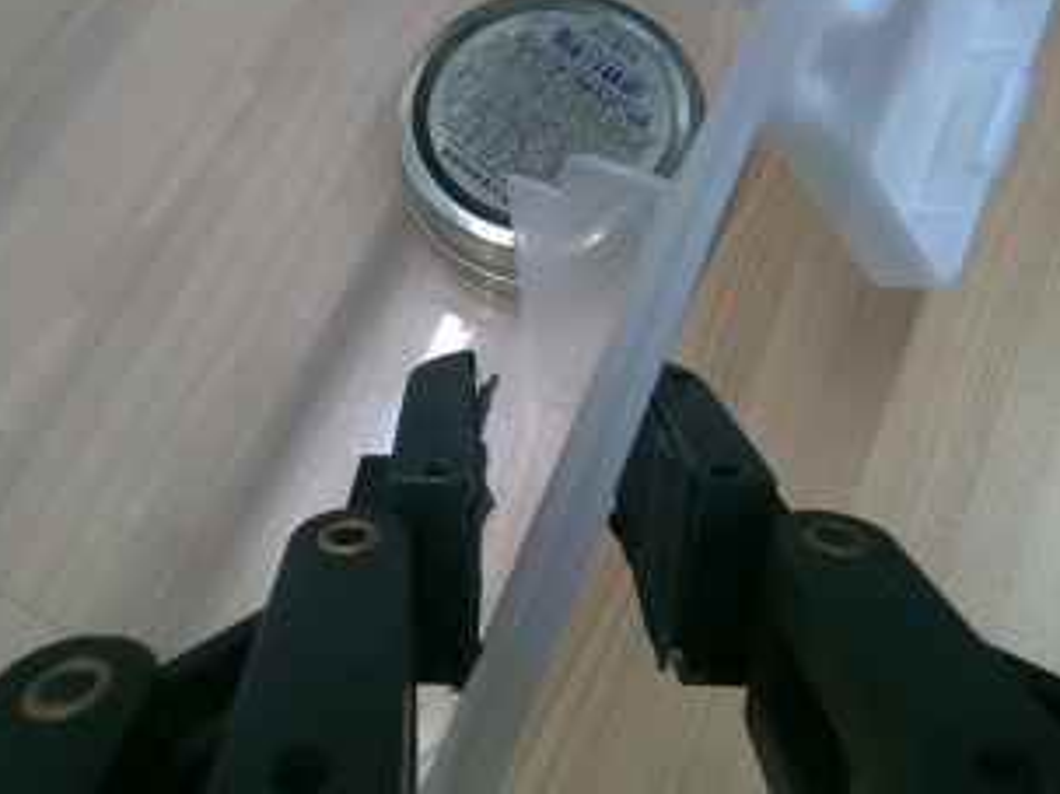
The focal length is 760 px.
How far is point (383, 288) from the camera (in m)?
0.185
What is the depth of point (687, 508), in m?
0.076
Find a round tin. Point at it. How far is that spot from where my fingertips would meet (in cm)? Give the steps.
Where the fingertips would meet: pixel (537, 424), depth ≈ 11.4 cm
Round tin: pixel (550, 78), depth ≈ 16.8 cm
Ahead = object depth - fingertip depth = 16.8 - 11.4 = 5.4 cm
Right of the fingertips ≈ 0.8 cm
Down from the fingertips ≈ -7.3 cm
Straight-line distance = √(ahead² + right² + down²) = √(5.4² + 0.8² + (-7.3)²) = 9.1 cm
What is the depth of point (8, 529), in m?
0.174
